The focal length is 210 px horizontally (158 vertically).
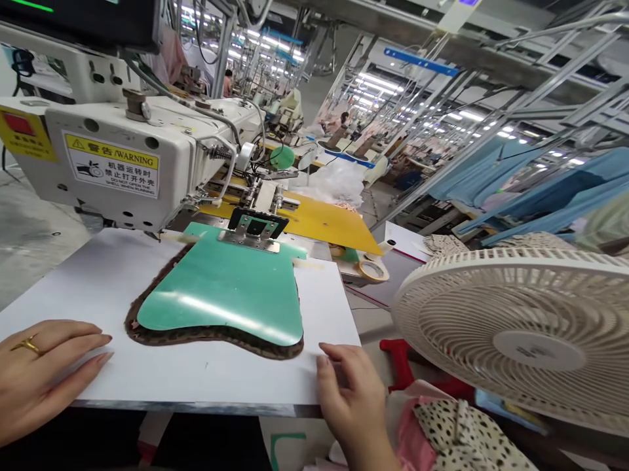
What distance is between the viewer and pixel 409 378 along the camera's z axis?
1.13 meters

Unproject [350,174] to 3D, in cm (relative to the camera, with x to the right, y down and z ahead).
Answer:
(14.3, -34.0, 90.2)

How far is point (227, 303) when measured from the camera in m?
0.26

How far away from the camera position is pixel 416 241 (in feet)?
4.69

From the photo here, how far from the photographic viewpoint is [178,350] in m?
0.22

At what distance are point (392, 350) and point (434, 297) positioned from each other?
116.4 centimetres

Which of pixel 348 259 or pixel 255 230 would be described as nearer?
pixel 255 230

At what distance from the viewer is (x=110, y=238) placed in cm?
29.0

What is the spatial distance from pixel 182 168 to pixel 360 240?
1.891 feet

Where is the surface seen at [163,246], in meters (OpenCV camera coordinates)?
(-0.267, 0.025, 0.320)

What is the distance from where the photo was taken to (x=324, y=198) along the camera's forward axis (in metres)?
0.94

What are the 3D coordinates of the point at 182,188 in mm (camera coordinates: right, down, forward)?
(-147, -70, 204)

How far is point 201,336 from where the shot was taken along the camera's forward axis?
9.54 inches

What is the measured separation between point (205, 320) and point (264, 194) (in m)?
0.34

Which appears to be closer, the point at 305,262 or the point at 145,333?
the point at 145,333

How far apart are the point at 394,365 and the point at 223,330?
1.36m

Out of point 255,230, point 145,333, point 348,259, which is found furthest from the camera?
point 348,259

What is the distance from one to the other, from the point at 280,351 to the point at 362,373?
101mm

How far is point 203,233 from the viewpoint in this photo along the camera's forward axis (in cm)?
34.6

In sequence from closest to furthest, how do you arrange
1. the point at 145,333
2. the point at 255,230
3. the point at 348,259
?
the point at 145,333 < the point at 255,230 < the point at 348,259

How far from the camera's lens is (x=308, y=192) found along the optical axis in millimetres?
896

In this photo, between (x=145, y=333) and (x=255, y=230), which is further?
(x=255, y=230)

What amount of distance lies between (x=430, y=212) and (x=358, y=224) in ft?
12.45
